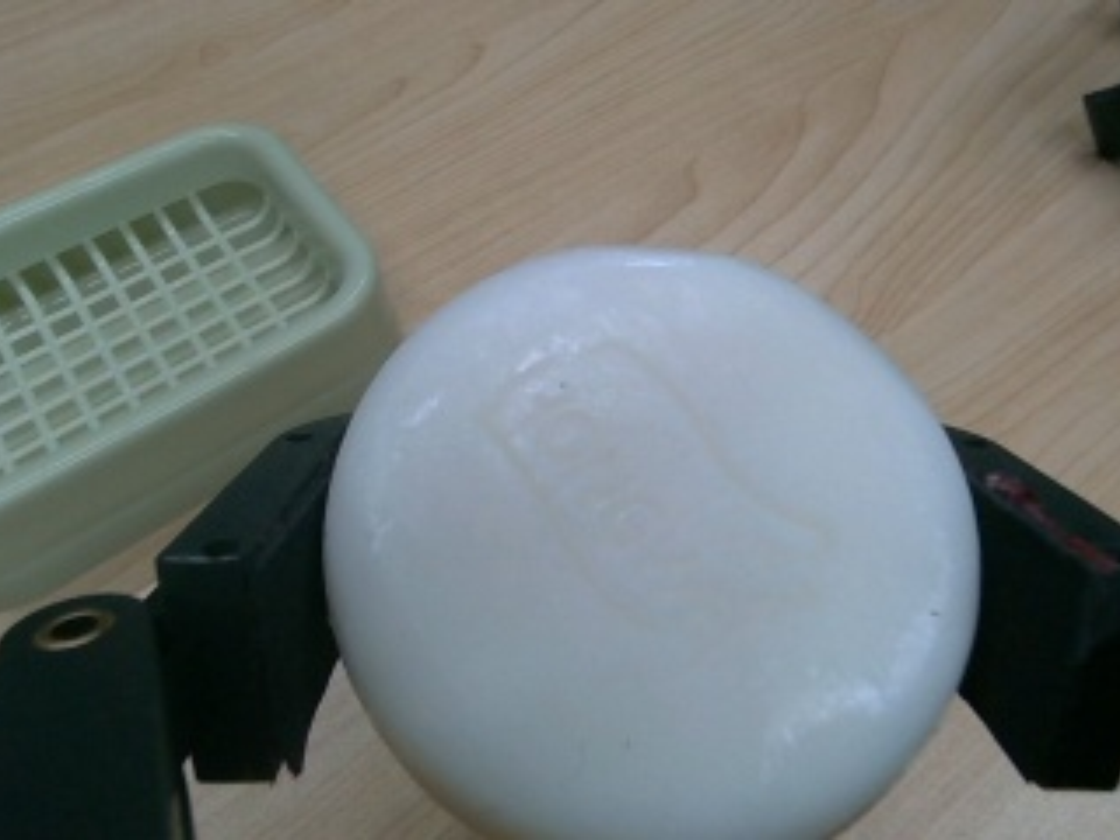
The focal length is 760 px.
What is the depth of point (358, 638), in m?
0.07
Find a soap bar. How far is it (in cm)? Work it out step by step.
Position in the image: (656, 533)
Edge pixels: (327, 544), (974, 544)
Apparent span = 974 - 327 = 647 px
Real span: about 5.9 cm
Depth = focal length * real span / apparent span = 760 * 5.9 / 647 = 6.9 cm
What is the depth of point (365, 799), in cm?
15.1
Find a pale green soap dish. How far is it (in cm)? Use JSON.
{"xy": [71, 358], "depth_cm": 18.7}
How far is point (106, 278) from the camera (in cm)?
19.9
